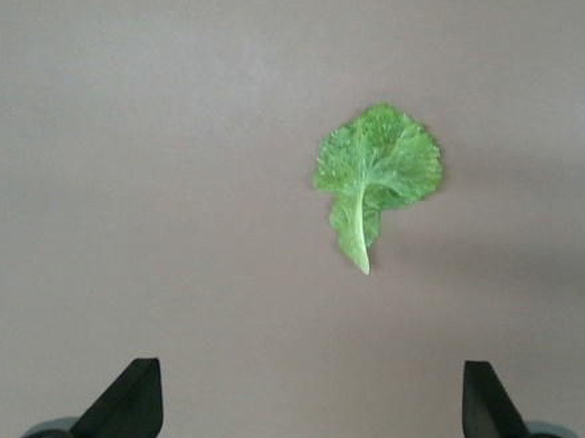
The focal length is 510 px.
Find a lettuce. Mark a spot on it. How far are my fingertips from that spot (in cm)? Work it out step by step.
Where the fingertips would meet: at (312, 390), depth ≈ 16.4 cm
Lettuce: at (380, 164), depth ≈ 53.6 cm
Ahead = object depth - fingertip depth = 53.6 - 16.4 = 37.2 cm
Right of the fingertips ≈ 4.8 cm
Down from the fingertips ≈ -9.5 cm
Distance = √(ahead² + right² + down²) = √(37.2² + 4.8² + (-9.5)²) = 38.7 cm
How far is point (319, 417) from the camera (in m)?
0.595
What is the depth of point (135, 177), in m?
0.569
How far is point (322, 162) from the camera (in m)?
0.550
